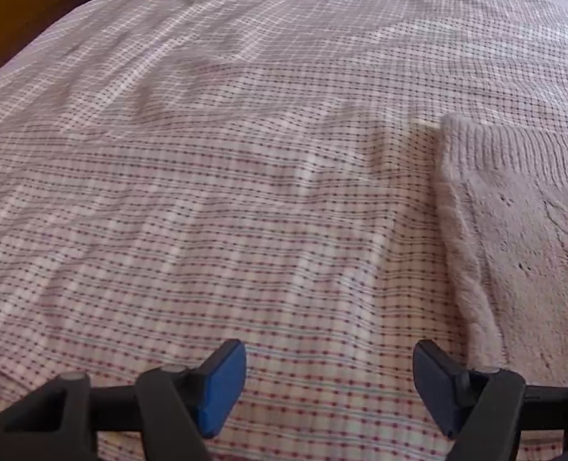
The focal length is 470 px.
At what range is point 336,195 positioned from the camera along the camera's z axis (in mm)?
283

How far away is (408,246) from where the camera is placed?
0.815ft

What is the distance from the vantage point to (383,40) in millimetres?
452

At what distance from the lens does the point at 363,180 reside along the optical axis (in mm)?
287

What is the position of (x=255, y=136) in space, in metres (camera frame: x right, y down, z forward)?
(-0.021, -0.067, 0.324)

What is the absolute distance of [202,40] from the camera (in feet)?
1.552

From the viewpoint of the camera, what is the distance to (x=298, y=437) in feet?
0.565

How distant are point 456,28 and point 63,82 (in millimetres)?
438

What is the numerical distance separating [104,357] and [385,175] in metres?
0.197

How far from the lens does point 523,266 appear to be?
219 millimetres

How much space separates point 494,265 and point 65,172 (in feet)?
0.976

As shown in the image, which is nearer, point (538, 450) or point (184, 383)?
point (184, 383)

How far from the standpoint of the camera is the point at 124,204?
291mm

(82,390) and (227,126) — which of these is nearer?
(82,390)

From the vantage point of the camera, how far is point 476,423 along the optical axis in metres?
0.073

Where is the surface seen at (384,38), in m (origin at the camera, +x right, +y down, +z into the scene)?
(0.103, -0.206, 0.455)

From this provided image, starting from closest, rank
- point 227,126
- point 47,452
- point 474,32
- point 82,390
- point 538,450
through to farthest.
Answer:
point 47,452 → point 82,390 → point 538,450 → point 227,126 → point 474,32

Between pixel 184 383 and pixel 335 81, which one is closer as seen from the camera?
pixel 184 383

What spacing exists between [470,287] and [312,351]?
3.25 inches

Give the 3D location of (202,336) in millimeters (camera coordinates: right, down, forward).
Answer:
(-39, 50, 214)

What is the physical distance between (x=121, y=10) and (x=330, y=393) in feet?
2.160

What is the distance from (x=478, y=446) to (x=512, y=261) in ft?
0.589

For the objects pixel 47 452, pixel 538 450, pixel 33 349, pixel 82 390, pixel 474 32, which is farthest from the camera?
pixel 474 32
